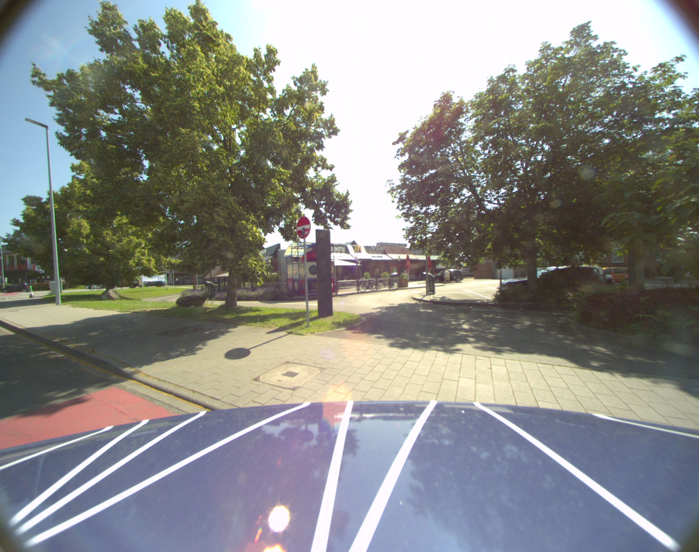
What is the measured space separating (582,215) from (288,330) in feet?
34.0

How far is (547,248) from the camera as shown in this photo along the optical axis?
43.5 ft

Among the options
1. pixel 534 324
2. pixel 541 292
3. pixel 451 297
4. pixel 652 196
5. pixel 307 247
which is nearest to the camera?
pixel 652 196

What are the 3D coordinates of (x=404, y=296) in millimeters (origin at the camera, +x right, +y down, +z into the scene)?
(3675, 1232, 16848)

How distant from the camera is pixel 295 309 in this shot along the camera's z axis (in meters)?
12.2

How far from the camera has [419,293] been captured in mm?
18557

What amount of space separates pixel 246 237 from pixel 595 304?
8213 mm

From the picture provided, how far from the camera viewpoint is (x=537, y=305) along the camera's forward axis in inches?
422

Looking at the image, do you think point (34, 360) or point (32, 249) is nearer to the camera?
point (34, 360)

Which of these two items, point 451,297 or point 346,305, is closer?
point 346,305

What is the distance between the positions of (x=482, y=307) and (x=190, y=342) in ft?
37.6

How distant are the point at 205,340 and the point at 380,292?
611 inches

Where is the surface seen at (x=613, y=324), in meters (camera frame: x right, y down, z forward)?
(5.41, 0.94, 5.06)

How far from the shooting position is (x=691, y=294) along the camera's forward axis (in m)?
6.14

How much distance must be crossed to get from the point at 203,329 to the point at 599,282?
1585cm

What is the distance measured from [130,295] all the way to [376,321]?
96.7 ft

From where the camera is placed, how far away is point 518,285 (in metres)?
13.0

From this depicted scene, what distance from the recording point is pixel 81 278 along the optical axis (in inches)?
713

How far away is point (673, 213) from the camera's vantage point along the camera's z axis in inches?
164

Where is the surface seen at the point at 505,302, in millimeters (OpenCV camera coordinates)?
(7175, 1104, 11388)

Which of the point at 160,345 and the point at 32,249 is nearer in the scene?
the point at 160,345

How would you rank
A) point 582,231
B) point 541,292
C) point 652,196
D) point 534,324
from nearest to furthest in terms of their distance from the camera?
1. point 652,196
2. point 534,324
3. point 582,231
4. point 541,292

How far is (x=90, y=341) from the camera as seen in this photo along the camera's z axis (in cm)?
623
